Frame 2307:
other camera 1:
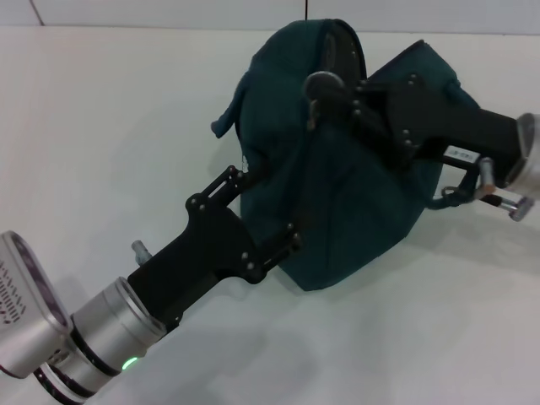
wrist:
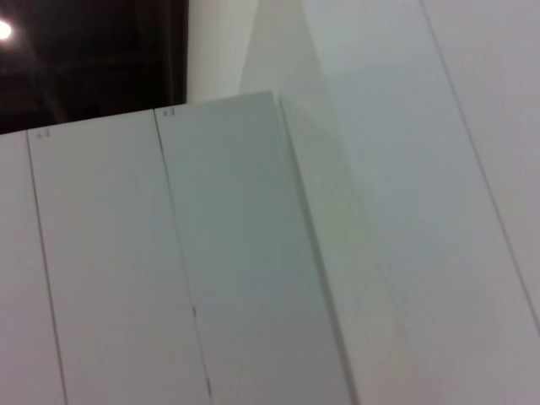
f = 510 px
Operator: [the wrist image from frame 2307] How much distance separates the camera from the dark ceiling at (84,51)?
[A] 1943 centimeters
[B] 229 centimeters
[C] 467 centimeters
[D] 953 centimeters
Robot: [C]
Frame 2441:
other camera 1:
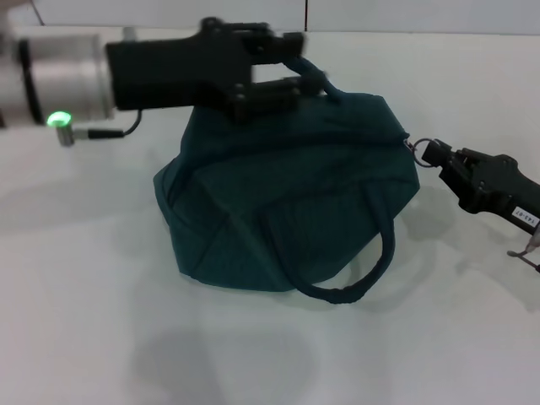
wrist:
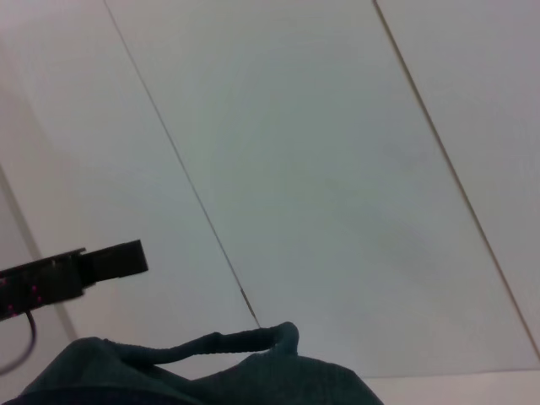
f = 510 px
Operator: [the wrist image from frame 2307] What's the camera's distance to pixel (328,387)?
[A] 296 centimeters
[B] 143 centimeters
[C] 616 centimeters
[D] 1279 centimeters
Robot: [B]
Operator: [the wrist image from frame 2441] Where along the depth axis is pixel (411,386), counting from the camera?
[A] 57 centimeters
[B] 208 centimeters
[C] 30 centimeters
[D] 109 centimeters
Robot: [A]
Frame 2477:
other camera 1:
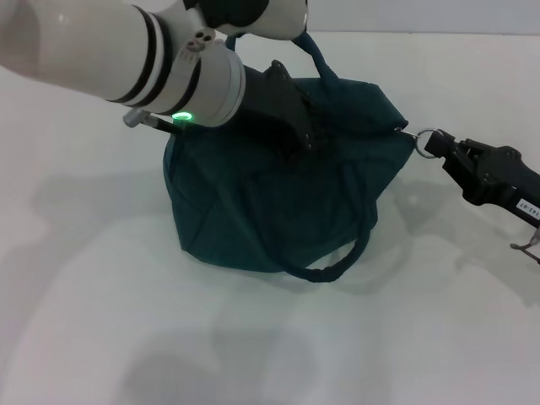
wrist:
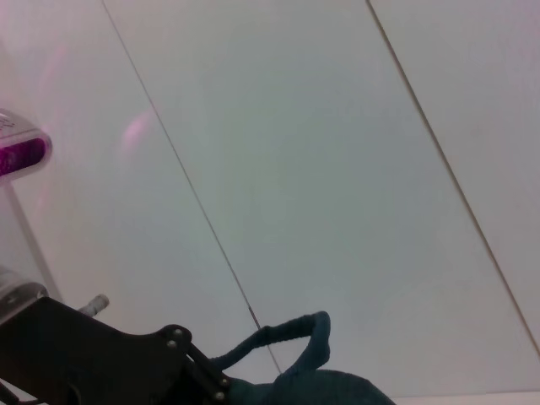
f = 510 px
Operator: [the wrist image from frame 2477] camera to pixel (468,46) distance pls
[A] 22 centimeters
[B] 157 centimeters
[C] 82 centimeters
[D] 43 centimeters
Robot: [D]
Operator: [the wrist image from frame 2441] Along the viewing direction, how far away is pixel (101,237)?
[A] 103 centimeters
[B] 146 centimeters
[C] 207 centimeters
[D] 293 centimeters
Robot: [A]
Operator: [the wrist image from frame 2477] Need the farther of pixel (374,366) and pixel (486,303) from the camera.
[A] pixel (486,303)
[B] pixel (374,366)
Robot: [B]
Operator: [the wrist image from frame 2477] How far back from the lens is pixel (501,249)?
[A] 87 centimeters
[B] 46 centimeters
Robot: [B]
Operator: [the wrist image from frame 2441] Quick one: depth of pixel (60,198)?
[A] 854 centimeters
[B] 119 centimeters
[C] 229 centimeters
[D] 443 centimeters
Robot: [B]
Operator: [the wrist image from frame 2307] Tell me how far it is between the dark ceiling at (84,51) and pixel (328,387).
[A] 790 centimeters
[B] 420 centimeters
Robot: [B]
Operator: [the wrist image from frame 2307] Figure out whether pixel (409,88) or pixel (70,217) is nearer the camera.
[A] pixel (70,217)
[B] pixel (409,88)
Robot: [B]
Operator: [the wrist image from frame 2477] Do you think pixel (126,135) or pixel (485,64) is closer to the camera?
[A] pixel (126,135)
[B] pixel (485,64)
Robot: [B]
